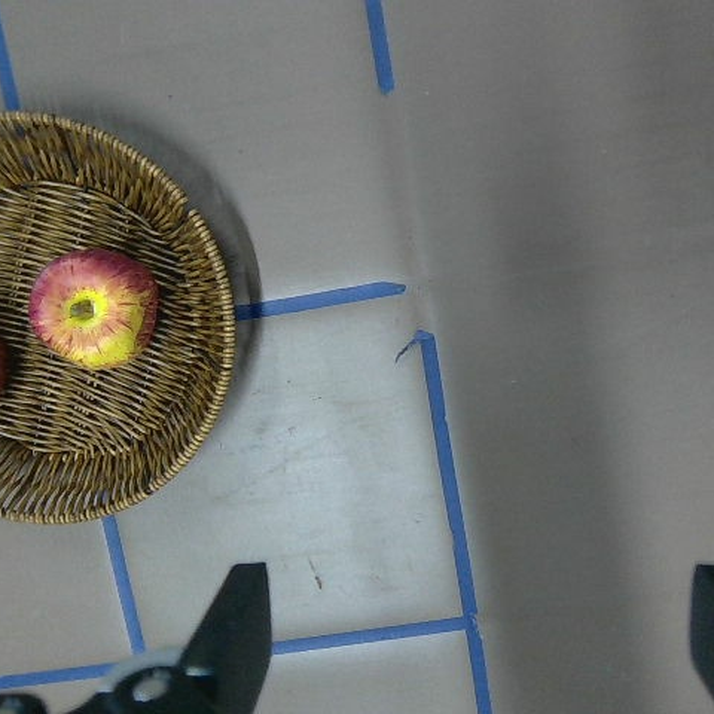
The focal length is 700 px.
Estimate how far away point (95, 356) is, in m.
0.394
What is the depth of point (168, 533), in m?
0.481
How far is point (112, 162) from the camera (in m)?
0.417
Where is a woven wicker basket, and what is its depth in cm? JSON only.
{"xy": [153, 476], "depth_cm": 43.8}
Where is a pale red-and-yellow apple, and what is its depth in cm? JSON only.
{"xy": [94, 310], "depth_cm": 39.2}
